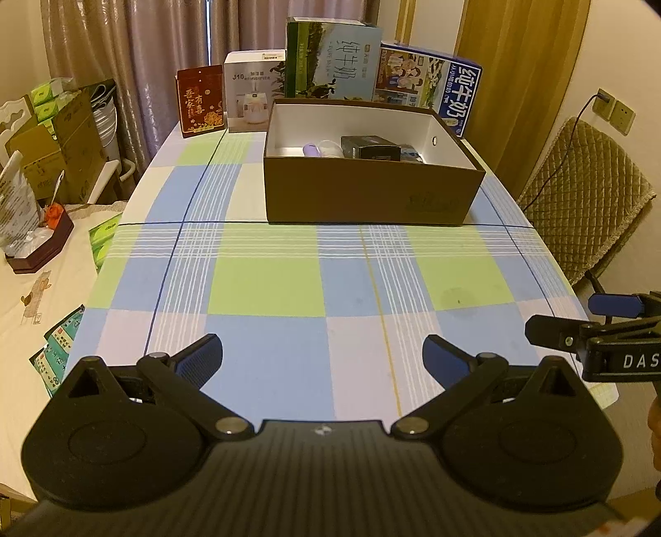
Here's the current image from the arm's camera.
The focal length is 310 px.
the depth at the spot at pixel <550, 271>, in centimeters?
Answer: 46 cm
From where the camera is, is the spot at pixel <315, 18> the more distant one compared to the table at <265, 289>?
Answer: Yes
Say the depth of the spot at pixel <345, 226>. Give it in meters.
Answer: 0.49 m
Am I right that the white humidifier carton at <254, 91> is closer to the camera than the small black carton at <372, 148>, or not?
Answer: No
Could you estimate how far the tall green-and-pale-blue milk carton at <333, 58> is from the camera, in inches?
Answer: 22 in
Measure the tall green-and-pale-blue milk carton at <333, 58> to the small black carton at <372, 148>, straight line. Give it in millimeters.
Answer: 255 mm
